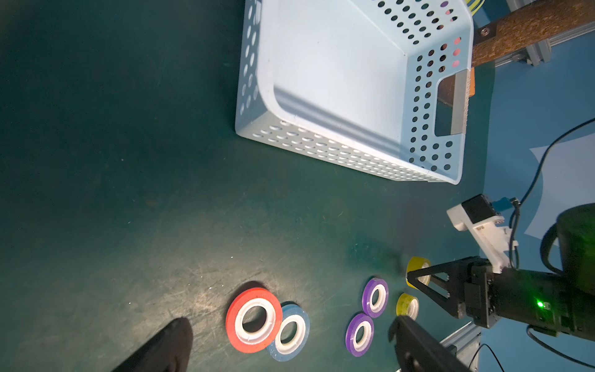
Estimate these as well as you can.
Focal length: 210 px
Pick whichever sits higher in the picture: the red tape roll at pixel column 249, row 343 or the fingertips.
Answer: The fingertips
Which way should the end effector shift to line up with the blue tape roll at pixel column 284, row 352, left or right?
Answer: left
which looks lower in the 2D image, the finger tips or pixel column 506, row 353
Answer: Pixel column 506, row 353
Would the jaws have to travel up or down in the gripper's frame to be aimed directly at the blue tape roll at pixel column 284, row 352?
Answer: down
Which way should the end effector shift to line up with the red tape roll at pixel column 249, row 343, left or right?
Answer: left
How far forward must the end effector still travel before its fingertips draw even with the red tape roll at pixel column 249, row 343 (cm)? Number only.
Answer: 5.4
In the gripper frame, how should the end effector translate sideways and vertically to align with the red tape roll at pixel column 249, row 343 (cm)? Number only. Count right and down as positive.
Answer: [-4.3, 11.6]
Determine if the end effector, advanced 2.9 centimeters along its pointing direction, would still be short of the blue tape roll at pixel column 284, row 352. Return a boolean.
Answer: True
